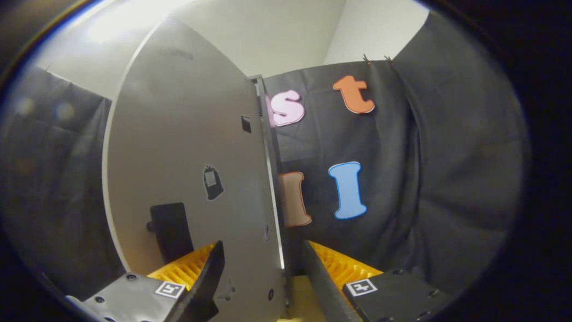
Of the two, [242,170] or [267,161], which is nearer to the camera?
[242,170]

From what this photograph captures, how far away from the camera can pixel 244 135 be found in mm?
381

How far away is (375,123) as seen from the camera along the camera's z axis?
0.88 metres

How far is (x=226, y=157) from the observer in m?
0.29

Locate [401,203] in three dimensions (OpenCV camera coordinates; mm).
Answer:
(642, 249, 804)

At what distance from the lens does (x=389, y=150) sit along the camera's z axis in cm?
85.1

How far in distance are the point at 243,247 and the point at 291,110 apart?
897 mm

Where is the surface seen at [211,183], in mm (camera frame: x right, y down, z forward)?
(-103, 35, 232)

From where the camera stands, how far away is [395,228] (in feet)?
2.60

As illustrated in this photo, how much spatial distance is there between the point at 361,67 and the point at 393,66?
250 mm

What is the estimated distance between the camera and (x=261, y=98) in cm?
50.8

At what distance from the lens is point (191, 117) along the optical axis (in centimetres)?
21.3

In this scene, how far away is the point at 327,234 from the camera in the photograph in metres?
0.88

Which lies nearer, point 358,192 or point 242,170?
point 242,170

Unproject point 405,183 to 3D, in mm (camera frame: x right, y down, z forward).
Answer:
(658, 121, 811)

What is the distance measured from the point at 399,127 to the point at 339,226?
0.72 m

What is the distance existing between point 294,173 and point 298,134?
0.803 feet

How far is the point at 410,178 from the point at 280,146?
771 mm

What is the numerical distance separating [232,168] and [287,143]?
71.2 cm

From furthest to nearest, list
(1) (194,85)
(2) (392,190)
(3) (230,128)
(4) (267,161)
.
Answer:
(2) (392,190), (4) (267,161), (3) (230,128), (1) (194,85)

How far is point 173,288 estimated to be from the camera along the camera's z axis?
0.05 m

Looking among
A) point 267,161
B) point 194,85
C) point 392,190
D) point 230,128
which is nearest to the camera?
point 194,85

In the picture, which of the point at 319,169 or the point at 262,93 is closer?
the point at 262,93
